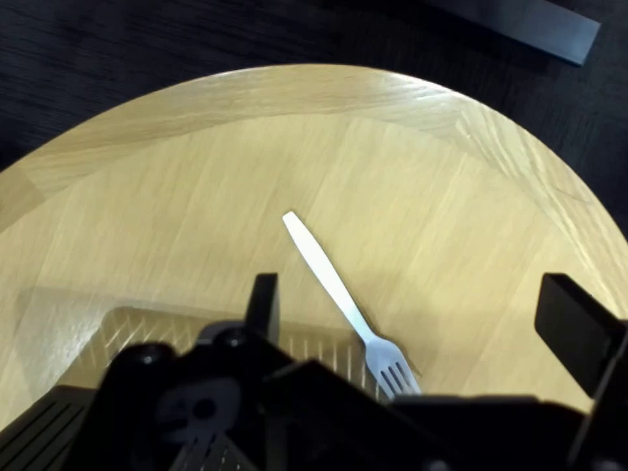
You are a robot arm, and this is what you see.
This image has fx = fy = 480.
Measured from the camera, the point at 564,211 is 12.7 inches away.
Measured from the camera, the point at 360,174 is 12.5 inches away.
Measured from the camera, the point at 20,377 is 13.6 inches away.
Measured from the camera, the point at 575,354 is 5.3 inches away.
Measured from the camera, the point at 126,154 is 12.3 inches away.
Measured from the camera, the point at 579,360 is 5.3 inches away.
